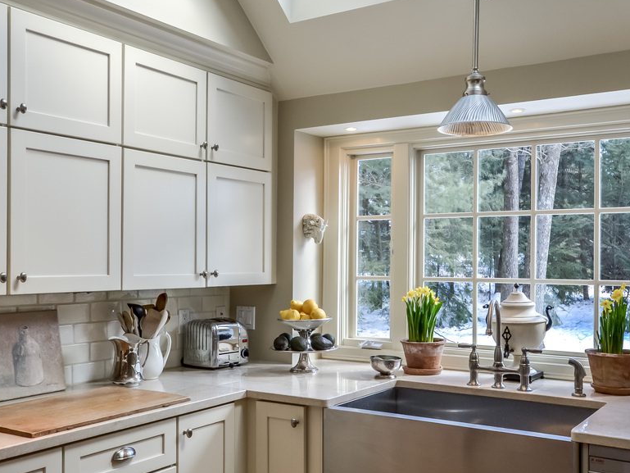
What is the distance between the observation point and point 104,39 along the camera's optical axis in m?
2.54

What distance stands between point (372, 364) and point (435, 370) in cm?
30

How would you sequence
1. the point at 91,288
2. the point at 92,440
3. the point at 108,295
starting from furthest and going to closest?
1. the point at 108,295
2. the point at 91,288
3. the point at 92,440

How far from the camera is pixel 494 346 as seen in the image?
3.14m

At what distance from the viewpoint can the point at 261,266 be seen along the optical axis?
3.35 metres

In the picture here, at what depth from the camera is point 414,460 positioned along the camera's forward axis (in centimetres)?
234

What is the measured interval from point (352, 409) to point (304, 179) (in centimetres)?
138

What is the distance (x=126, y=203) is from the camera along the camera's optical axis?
264cm

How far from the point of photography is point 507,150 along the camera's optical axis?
10.5 feet

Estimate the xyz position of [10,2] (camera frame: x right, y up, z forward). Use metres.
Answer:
(-1.02, 0.78, 2.24)

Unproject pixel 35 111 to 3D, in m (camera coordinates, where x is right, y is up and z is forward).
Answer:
(-0.96, 0.43, 2.30)

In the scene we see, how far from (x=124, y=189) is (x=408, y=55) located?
53.7 inches

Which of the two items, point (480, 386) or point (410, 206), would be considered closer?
point (480, 386)

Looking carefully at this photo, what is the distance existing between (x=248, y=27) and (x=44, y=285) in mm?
1543

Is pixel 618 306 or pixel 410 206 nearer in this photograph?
pixel 618 306

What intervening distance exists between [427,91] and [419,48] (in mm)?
218

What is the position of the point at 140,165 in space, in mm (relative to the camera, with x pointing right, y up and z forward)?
(-699, 286, 2694)

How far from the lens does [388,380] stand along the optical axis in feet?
9.52

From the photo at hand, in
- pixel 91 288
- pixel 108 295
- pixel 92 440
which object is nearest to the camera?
pixel 92 440

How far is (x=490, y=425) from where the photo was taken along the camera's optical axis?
275 cm

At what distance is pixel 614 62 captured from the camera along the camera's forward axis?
261cm

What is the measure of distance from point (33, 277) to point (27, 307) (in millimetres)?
382

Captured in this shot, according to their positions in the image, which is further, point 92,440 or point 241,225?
point 241,225
